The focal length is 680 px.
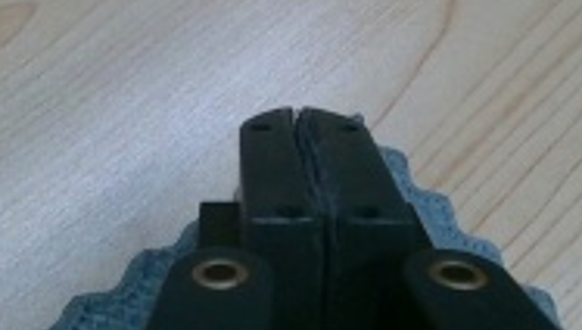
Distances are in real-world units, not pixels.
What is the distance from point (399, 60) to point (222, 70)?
42 mm

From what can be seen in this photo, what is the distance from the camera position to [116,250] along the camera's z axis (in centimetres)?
13.2

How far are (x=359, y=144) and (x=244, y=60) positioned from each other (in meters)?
0.058

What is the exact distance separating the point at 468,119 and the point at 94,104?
84 mm

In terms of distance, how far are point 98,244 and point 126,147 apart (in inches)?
0.84

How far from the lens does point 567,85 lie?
6.62 inches

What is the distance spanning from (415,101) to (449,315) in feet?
0.310

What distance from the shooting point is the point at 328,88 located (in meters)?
0.155

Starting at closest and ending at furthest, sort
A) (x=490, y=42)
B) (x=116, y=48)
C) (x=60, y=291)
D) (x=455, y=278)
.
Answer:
(x=455, y=278), (x=60, y=291), (x=116, y=48), (x=490, y=42)

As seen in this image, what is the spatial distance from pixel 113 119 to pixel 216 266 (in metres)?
0.075

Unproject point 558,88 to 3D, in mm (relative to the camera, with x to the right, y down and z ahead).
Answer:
(64, -18, 167)

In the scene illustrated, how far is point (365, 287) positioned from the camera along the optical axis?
0.278ft

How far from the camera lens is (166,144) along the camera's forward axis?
0.142 meters

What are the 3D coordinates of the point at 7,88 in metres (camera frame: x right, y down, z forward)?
(-0.061, -0.016, 0.140)

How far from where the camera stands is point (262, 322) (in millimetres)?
68

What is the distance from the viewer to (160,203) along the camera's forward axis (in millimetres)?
137

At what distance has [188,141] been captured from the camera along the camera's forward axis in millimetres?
144

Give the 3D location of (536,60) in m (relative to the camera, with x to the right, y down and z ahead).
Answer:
(0.059, -0.026, 0.169)

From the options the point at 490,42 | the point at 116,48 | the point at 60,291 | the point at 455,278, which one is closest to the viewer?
the point at 455,278

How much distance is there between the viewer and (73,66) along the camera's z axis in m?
0.145

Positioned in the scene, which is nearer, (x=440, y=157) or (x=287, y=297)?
(x=287, y=297)

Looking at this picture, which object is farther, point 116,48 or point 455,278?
point 116,48
